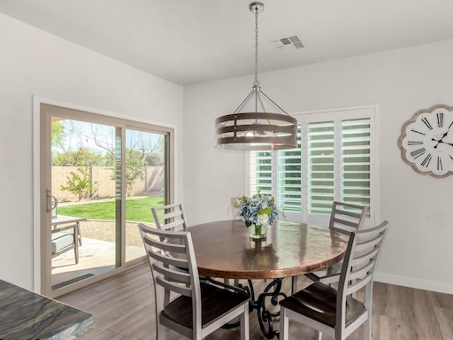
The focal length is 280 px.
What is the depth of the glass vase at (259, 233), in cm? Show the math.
Edges: (249, 232), (267, 232)
Real span ≈ 14.3 cm
Apparent span = 267 - 249 = 18 px
Distance from the camera = focal length · real span / apparent span = 280 · 14.3 / 18 = 222.4 cm
